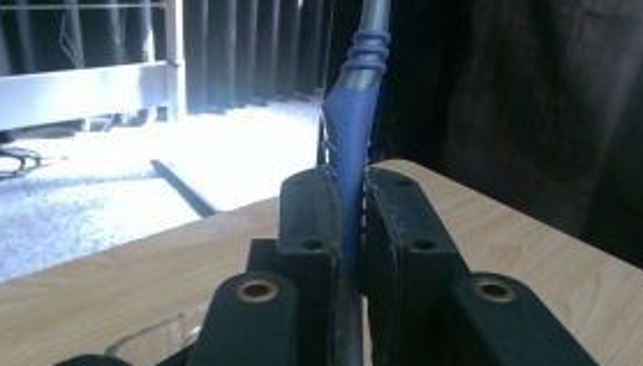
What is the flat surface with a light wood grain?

It is a tabletop.

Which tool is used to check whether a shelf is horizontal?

A spirit level

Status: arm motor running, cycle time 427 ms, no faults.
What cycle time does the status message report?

427 ms

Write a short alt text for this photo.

Gripper holding a slim item indoors

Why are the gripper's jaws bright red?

The gripper's jaws aren't red; they are dark, almost black.

Let me know the depth of the point located at (352, 114). Give it in centimeters. Leave out the unit.

10.9

Is pixel (380, 42) nearer to the point the photo was taken from than pixel (322, 325)? (yes/no)

no

In this image, is pixel (498, 126) over 360 cm away from the camera? (yes/no)

no

